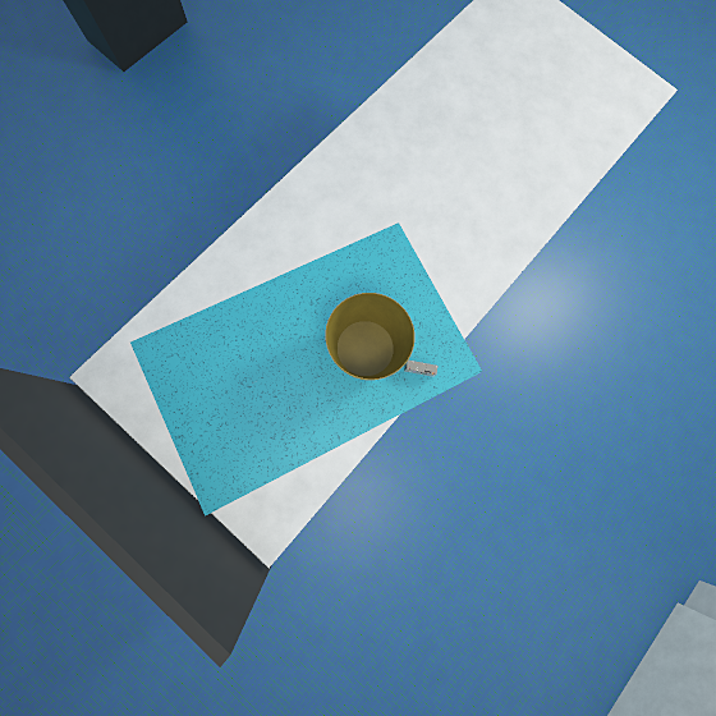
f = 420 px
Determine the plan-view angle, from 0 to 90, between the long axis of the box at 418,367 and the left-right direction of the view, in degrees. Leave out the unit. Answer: 10
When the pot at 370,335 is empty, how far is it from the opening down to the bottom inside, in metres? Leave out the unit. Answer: 0.12
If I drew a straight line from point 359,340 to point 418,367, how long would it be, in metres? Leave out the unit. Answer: 0.15
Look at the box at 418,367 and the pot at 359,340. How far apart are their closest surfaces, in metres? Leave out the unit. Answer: 0.02
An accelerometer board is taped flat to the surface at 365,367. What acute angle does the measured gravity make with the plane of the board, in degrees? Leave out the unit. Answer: 89
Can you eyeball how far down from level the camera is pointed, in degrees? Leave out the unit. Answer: 78
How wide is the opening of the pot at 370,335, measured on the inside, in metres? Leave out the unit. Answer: 0.18
